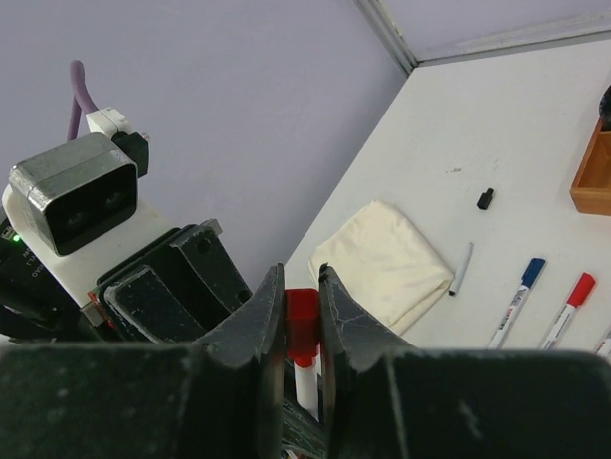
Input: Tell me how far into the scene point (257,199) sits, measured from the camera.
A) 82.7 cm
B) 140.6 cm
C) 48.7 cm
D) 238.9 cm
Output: A)
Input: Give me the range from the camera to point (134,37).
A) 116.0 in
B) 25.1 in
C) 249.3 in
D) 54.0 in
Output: B)
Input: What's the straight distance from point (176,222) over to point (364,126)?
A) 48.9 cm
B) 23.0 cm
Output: A)
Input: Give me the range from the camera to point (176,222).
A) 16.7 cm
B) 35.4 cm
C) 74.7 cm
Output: C)
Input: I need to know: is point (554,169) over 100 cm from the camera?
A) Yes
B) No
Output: B)
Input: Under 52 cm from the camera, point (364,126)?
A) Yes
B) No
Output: B)
